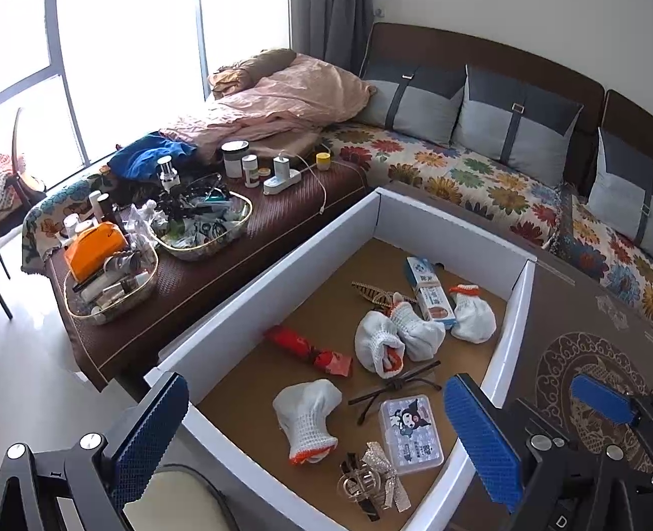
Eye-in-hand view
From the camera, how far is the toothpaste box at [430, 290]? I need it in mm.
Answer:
474 mm.
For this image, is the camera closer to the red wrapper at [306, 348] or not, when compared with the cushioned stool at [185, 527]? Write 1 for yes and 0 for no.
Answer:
1
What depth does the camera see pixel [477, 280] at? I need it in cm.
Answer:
51.6 cm.
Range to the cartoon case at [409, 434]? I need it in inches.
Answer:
11.8 in.
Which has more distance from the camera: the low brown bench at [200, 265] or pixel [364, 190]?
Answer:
Pixel [364, 190].
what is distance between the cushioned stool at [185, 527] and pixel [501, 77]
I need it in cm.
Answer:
199.3 cm.
